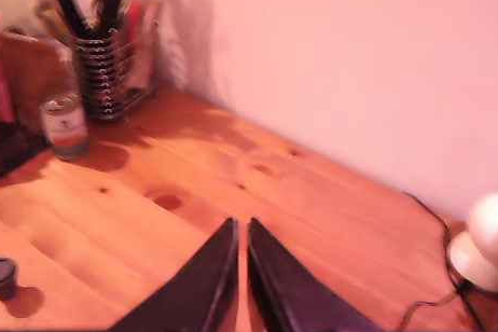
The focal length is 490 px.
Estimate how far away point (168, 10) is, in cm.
78.9
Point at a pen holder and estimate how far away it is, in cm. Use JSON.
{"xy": [102, 69], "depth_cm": 72.3}
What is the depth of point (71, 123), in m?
0.674
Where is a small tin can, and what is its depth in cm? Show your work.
Position in the image: (64, 123)
Edge pixels: (58, 94), (70, 156)
Size in pixels = √((70 − 58)² + (156 − 94)²) = 63 px
Actual size ≈ 9.1 cm
Depth = focal length × actual size ÷ size in pixels = 490 × 9.1 ÷ 63 = 70.8 cm
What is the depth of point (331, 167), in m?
0.727
